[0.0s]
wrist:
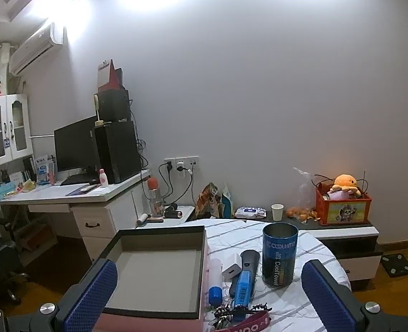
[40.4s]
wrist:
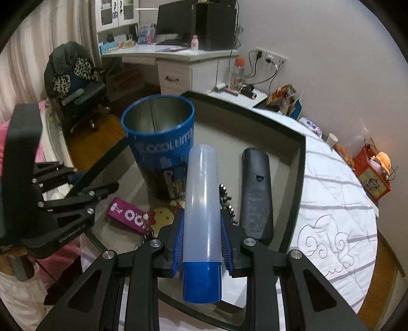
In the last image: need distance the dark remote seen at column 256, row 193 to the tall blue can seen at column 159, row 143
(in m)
Roughly 0.135 metres.
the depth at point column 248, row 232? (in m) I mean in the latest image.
Roughly 0.160 metres.
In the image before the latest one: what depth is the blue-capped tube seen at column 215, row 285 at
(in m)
Roughly 0.361 metres.
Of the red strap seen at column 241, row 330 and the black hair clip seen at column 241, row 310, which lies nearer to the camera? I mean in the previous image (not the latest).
The red strap.
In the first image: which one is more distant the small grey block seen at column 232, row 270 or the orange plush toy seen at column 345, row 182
The orange plush toy.
